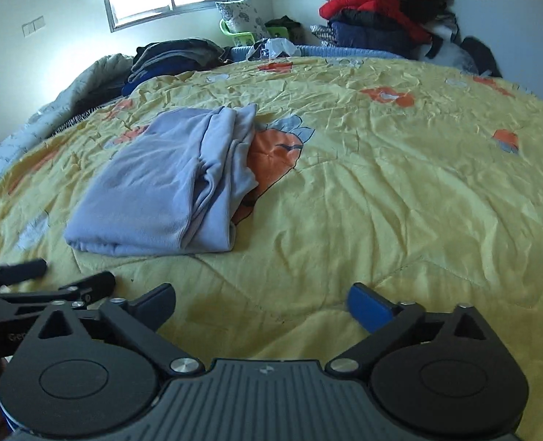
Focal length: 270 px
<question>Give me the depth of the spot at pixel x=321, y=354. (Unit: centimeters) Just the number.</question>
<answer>12.4</answer>
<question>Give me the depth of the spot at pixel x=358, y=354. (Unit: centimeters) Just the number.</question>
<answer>6.2</answer>
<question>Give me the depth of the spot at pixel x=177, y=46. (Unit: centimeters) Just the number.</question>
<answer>64.4</answer>
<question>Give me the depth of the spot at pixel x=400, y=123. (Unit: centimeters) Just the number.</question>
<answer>29.9</answer>
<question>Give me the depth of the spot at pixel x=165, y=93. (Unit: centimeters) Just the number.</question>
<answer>49.6</answer>
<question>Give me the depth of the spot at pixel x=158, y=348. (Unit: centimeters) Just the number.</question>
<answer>6.0</answer>
